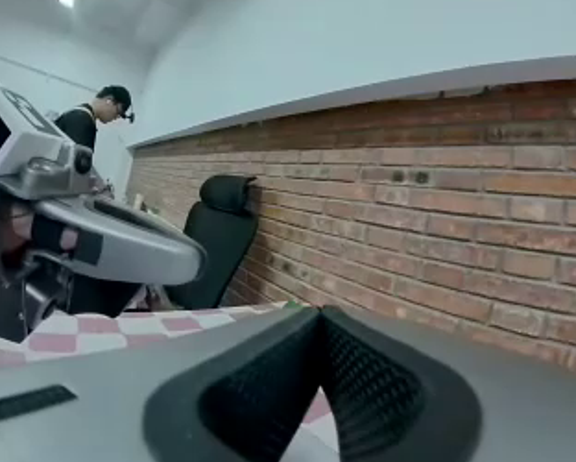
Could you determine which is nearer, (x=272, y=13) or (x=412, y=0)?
(x=412, y=0)

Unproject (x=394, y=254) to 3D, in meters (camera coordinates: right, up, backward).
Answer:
(0.282, -0.068, -0.723)

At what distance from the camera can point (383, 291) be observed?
2.434ft

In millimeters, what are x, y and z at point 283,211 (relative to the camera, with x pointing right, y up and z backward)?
(-19, 75, -1098)

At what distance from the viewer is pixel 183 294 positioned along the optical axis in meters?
1.162

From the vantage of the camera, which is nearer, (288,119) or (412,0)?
(412,0)

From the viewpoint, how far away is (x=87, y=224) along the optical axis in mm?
131

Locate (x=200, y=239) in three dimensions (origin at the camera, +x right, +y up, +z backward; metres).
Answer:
(-0.389, -0.043, -1.249)

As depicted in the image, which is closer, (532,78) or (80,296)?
(80,296)

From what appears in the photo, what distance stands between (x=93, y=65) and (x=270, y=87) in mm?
4209

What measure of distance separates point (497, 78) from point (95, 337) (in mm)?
985

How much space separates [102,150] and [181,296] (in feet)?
12.175

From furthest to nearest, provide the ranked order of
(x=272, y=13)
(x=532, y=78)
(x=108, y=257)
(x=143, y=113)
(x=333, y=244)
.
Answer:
(x=143, y=113) → (x=272, y=13) → (x=333, y=244) → (x=532, y=78) → (x=108, y=257)

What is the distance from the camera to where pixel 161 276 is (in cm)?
14.0

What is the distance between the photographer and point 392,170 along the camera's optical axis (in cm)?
74.1

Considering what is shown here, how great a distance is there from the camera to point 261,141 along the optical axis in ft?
4.192

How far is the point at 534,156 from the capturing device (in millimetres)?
455

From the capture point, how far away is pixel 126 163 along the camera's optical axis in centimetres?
394.9

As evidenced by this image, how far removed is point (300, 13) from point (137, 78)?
4.101 meters

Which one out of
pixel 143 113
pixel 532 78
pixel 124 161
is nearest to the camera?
pixel 532 78

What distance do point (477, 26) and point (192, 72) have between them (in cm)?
205.2

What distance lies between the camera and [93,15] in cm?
308.1

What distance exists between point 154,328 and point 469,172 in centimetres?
80.4
